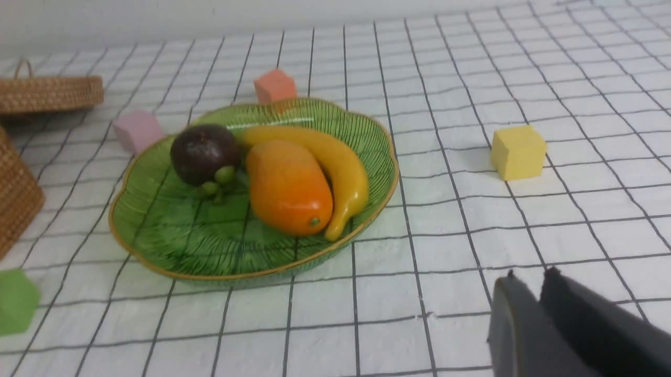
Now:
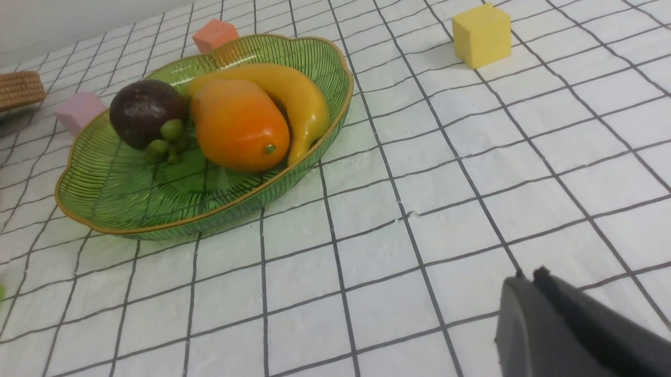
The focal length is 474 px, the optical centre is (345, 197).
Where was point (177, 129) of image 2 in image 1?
[230, 174]
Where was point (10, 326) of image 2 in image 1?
[41, 336]
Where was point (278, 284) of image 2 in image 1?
[299, 355]
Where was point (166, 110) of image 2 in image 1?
[224, 157]
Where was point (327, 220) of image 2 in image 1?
[352, 300]
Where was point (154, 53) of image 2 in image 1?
[210, 80]
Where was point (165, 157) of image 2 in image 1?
[212, 197]
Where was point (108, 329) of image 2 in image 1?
[134, 362]
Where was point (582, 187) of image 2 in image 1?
hidden
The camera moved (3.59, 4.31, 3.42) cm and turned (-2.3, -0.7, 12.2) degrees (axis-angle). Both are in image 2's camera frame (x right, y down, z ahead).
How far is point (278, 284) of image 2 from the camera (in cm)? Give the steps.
Same point in image 1: (299, 355)
Lens distortion: small
Without the rotation = (299, 355) rotated by (2.3, 0.7, -12.2) degrees = (337, 340)
Shift in x = 337 − 278 = 59 px
Pixels from centre = 337 − 345 = -8 px
Depth = (focal length × move right − pixels from centre × move ahead) / shift = (474 × 3.59 − (-8) × 3.42) / 59 = (1701.66 − (-27.36)) / 59 = 1729.02 / 59 = 29.3 cm
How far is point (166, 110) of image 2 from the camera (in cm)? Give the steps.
Same point in image 1: (224, 157)
Lens distortion: small
Without the rotation = (224, 157) rotated by (2.3, 0.7, -12.2) degrees = (222, 164)
Shift in x = 222 − 166 = 56 px
Pixels from centre = 222 − 345 = -123 px
Depth = (focal length × move right − pixels from centre × move ahead) / shift = (474 × 3.59 − (-123) × 3.42) / 56 = (1701.66 − (-420.66)) / 56 = 2122.32 / 56 = 37.9 cm
